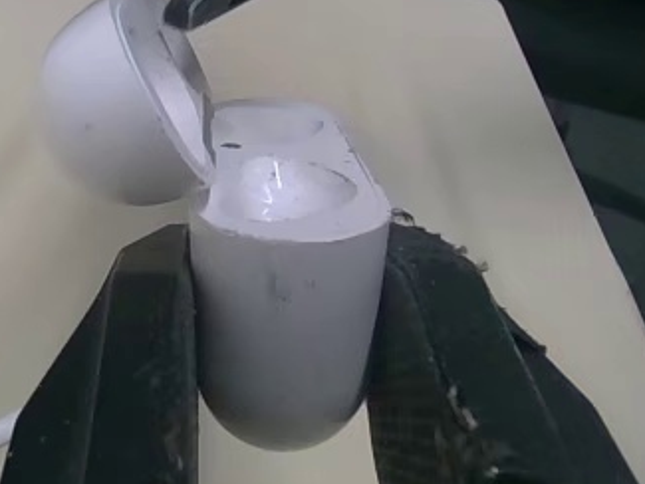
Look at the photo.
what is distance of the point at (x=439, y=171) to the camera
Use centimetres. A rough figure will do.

About 34 cm from the camera.

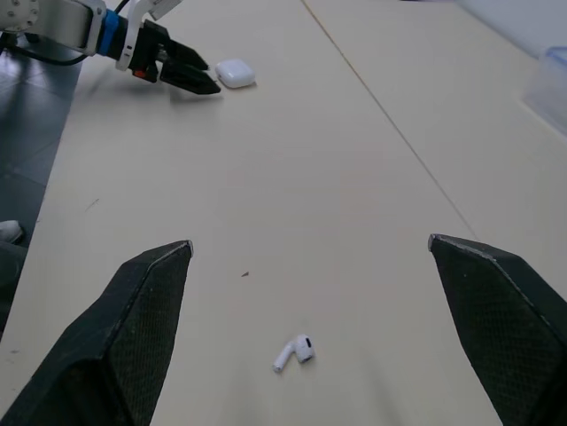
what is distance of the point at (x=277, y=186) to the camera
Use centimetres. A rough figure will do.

About 34 cm from the camera.

